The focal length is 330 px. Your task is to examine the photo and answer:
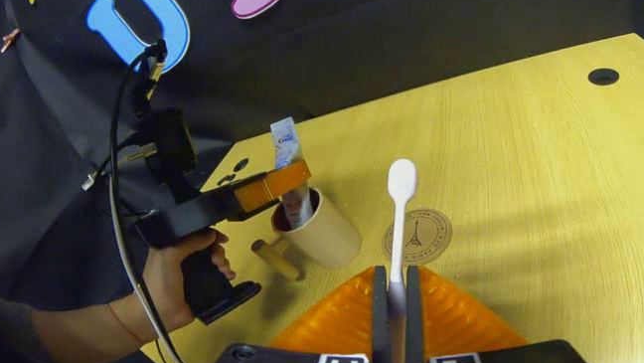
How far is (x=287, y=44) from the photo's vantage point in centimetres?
56.1

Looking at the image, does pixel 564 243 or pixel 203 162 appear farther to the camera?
pixel 203 162

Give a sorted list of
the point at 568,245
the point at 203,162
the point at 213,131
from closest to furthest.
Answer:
the point at 568,245 < the point at 213,131 < the point at 203,162

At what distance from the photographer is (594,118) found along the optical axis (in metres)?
0.301

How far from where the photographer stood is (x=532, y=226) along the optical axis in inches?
11.07

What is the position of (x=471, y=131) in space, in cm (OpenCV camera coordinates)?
(22.4, -8.1, 43.8)

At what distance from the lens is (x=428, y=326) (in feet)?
0.310

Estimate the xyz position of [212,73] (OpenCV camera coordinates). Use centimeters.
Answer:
(-25.8, -26.2, 65.6)

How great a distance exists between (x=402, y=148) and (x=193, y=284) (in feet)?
1.264

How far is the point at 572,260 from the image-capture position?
8.94 inches

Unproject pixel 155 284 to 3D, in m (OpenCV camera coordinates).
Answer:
(-0.158, 0.114, 0.257)

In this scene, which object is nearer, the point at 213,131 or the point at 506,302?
the point at 506,302

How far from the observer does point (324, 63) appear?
592 mm

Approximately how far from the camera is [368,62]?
570 mm

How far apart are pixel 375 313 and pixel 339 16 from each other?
53.7 centimetres

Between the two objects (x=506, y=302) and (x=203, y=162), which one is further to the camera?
(x=203, y=162)

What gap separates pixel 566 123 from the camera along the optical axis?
331 millimetres

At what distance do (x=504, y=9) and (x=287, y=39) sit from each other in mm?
405

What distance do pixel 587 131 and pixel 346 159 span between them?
1.324 ft

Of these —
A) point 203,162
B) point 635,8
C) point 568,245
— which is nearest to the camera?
point 568,245

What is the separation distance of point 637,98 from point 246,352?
511 millimetres

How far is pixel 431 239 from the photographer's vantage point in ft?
1.150

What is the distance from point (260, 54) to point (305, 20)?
0.132m
